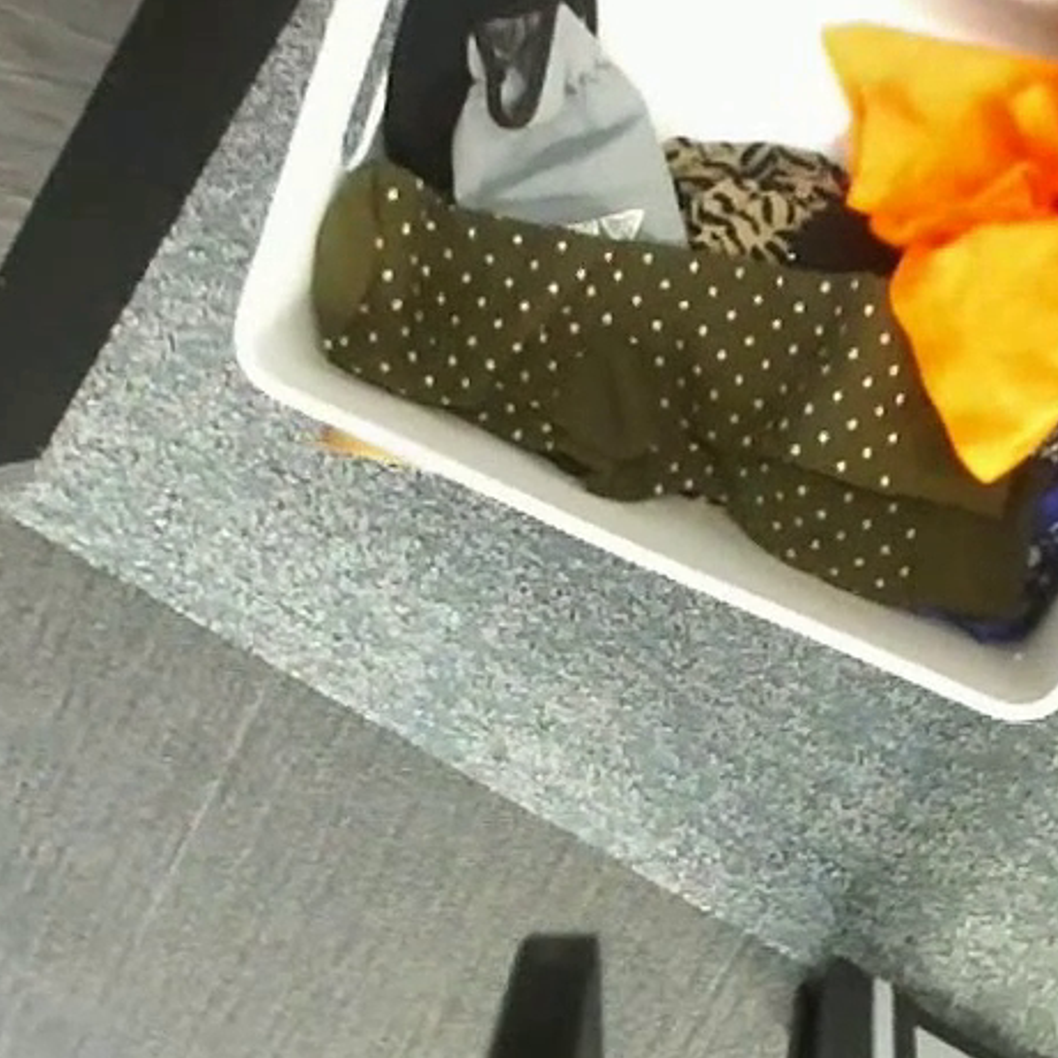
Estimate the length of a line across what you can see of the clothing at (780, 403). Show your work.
Actual size: about 34.1 cm
Opposite edges: (322, 228), (1031, 500)
Size in pixels = sqrt((1031 - 322)^2 + (500 - 228)^2) = 759 px
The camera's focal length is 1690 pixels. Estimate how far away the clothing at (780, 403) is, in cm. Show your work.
Depth = focal length * actual size / size in pixels = 1690 * 34.1 / 759 = 75.9 cm
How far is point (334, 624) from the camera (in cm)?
168.6
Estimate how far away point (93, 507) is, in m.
1.681
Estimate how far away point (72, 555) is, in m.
1.698
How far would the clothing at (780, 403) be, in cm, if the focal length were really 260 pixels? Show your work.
Depth = focal length * actual size / size in pixels = 260 * 34.1 / 759 = 11.7 cm
